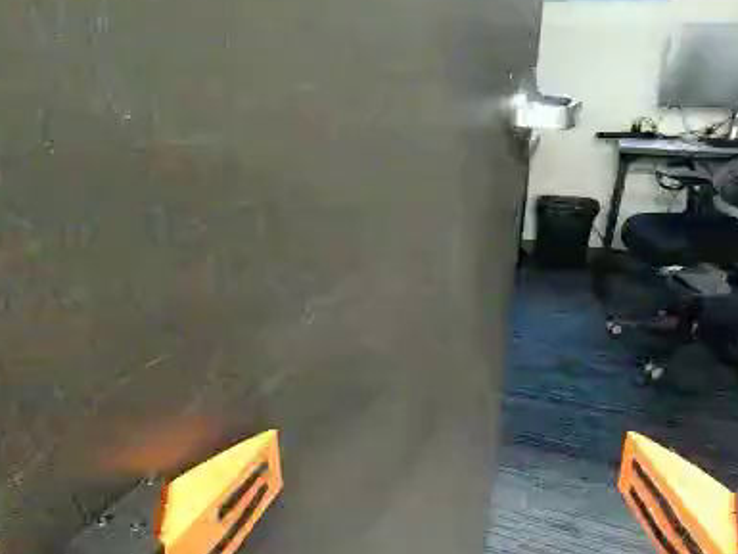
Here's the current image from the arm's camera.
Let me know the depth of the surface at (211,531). about 0.14 m
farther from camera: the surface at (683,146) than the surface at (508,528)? yep
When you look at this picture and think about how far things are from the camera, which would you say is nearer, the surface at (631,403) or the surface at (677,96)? the surface at (631,403)
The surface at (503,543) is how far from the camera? about 1.02 m
